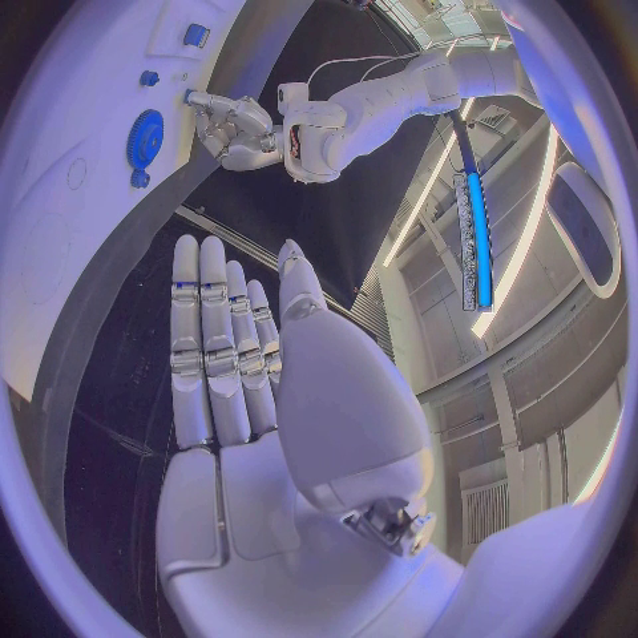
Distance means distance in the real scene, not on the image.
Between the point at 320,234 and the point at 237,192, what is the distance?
1.873 feet

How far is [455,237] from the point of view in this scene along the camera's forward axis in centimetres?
222.8

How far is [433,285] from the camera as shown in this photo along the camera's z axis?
2565 mm

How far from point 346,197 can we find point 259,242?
61.0 centimetres

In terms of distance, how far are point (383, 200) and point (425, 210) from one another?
2.182 m

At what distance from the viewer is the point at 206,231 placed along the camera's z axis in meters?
0.760

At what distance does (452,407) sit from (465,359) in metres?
0.559

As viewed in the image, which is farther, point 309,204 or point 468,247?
point 309,204

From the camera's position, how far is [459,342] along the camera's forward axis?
79.80 inches

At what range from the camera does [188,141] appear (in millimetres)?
218

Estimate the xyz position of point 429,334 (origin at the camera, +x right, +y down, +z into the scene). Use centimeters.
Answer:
(179.5, 19.5, 243.9)

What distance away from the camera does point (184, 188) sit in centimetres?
29.9

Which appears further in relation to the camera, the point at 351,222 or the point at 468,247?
the point at 351,222

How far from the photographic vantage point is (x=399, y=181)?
1.121 metres

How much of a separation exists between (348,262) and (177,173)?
120.6 centimetres

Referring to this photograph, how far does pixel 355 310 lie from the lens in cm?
142.3

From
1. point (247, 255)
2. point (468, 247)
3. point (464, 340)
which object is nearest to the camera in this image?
point (468, 247)

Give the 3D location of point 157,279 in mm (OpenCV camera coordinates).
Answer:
(-691, -138, 613)

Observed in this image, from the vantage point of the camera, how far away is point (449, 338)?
7.080 feet

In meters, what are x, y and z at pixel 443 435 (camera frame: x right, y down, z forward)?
(1.670, 1.206, 1.780)

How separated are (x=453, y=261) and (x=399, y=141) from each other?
1.614 meters

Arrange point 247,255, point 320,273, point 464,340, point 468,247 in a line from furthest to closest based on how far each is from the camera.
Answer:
point 464,340
point 320,273
point 247,255
point 468,247

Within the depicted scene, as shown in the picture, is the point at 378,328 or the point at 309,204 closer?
the point at 309,204
